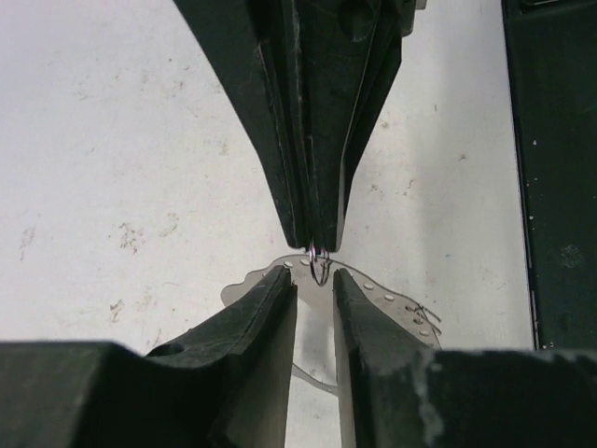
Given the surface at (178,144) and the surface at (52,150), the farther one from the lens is the surface at (52,150).
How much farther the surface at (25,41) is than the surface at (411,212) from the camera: 10.6 inches.
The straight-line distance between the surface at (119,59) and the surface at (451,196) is 16.4 inches.
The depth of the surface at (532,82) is 11.7 inches.
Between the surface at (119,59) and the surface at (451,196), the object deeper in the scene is the surface at (119,59).
